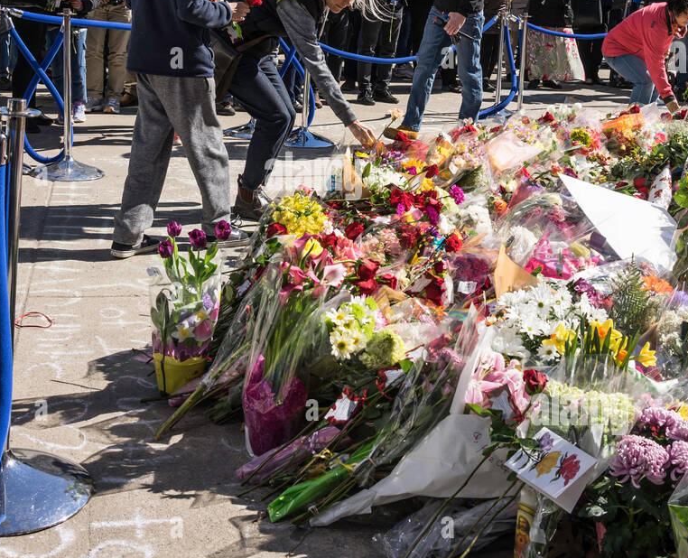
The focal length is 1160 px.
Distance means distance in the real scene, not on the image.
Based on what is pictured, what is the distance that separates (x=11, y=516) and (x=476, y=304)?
1.64 meters

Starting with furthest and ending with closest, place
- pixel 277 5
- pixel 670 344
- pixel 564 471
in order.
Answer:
pixel 277 5 → pixel 670 344 → pixel 564 471

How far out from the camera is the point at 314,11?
6.44 meters

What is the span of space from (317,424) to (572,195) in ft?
4.95

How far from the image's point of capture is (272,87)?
267 inches

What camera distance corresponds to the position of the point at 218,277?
4.53m

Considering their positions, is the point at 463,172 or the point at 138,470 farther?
the point at 463,172

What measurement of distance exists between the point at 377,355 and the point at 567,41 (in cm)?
1188

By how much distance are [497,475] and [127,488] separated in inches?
46.2

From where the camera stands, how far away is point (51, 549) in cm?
329

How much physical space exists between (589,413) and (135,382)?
2.12 m

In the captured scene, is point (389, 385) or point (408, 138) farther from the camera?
point (408, 138)

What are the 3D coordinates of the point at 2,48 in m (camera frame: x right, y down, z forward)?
(-3.08, -2.08, 10.27)

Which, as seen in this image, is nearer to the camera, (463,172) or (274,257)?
(274,257)

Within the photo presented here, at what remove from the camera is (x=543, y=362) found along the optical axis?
3.30m

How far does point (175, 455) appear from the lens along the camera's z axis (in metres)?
3.94

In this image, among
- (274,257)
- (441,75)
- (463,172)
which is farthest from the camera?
(441,75)

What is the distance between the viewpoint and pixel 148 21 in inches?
233

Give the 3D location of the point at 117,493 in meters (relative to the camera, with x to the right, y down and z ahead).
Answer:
(-0.71, 0.67, 3.65)

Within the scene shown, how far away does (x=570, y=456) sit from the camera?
296cm

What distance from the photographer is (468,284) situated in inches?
160

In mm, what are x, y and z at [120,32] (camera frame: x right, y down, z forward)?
(-2140, -2355, 10948)

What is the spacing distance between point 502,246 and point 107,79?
7709 millimetres
